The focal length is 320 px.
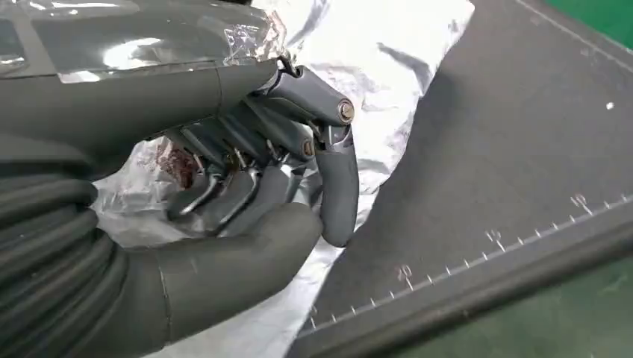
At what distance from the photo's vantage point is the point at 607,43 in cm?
22.3

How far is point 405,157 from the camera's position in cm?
19.6

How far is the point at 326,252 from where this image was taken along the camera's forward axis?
0.506ft

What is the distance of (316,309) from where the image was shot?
0.15 meters
